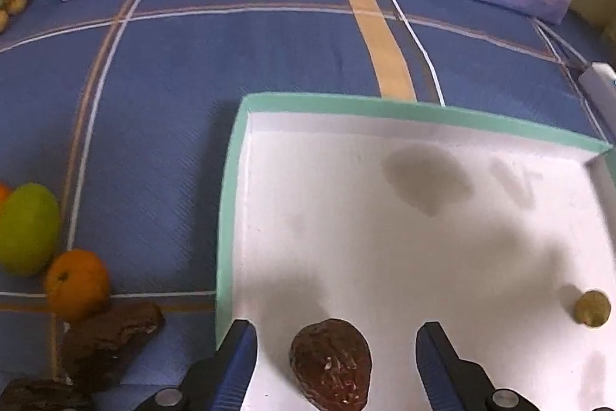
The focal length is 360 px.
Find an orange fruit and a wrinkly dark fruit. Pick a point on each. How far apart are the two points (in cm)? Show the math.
Orange fruit: pixel (77, 284), depth ≈ 13.1 cm
Wrinkly dark fruit: pixel (331, 361), depth ≈ 13.5 cm
Gap in the image plane ≈ 11.7 cm
Depth gap = 13.5 - 13.1 = 0.4 cm
Total distance = √(gap in the image plane² + depth gap²) = √(11.7² + 0.4²) = 11.7 cm
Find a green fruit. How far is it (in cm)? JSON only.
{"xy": [27, 219], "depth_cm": 13.2}
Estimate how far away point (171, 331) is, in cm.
15.6
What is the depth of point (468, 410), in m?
0.072
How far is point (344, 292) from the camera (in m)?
0.176
